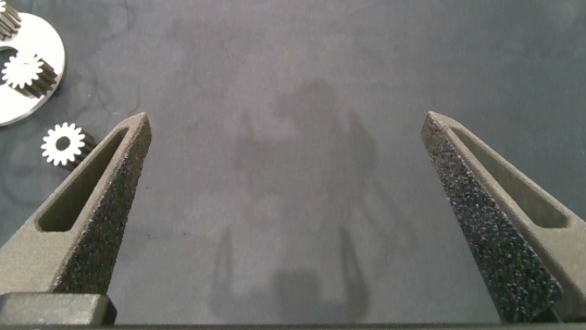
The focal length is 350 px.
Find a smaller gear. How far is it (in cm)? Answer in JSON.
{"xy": [69, 145], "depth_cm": 34.0}
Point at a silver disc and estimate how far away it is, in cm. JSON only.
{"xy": [1, 106], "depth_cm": 36.7}
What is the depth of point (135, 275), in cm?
31.4
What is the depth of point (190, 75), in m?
0.37
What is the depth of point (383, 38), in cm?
37.3
